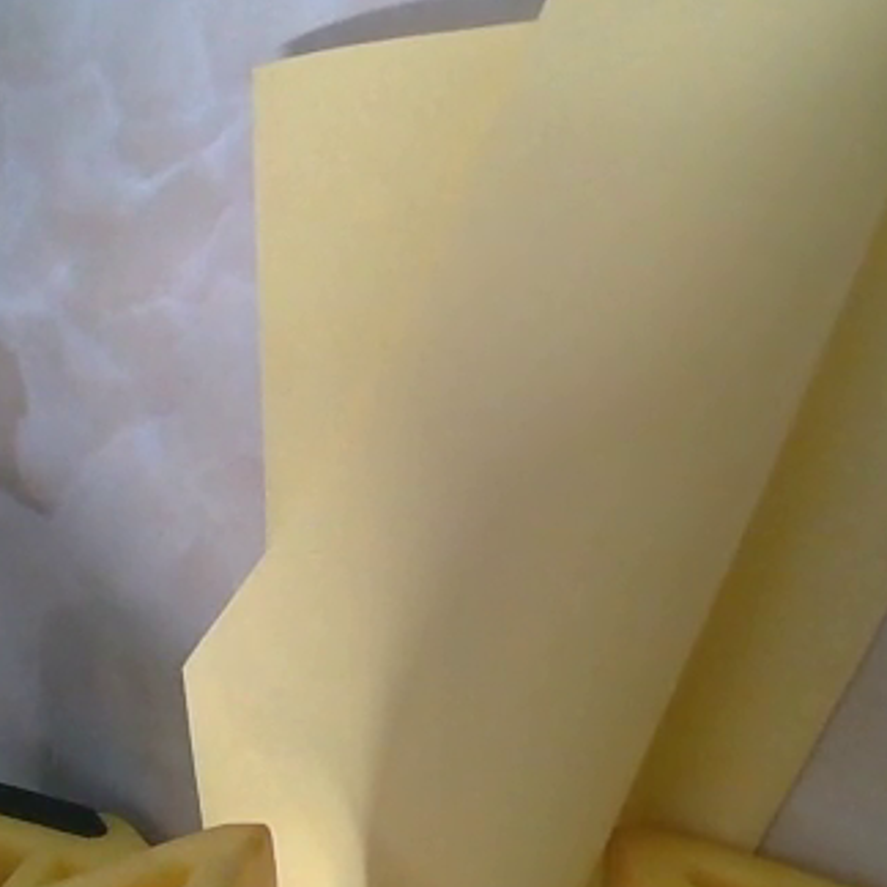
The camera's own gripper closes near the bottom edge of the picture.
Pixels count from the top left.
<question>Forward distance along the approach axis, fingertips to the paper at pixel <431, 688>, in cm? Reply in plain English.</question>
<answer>Ignoring sideways offset, the paper at pixel <431, 688> is ahead of the fingertips along the gripper's axis by 0.7 cm.</answer>
